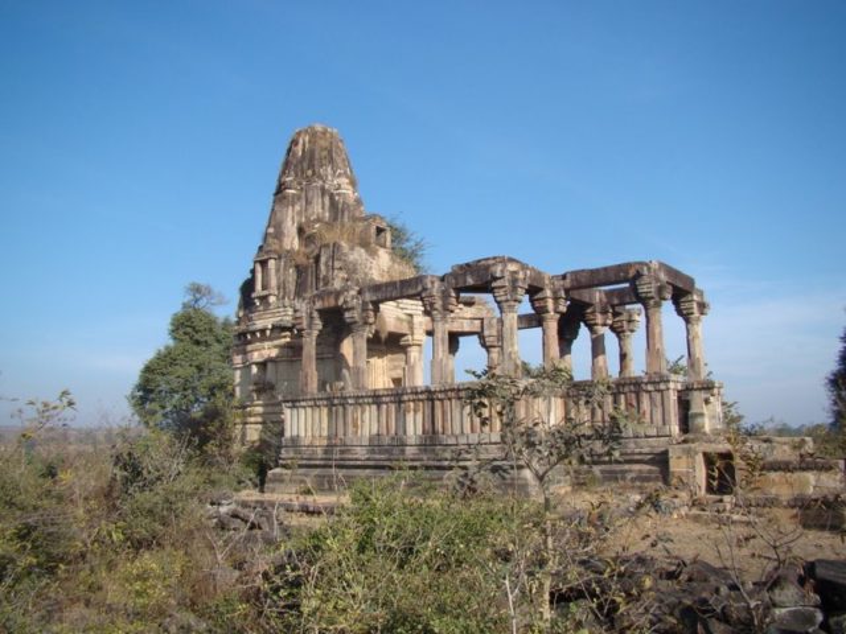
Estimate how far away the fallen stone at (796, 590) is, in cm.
578.5
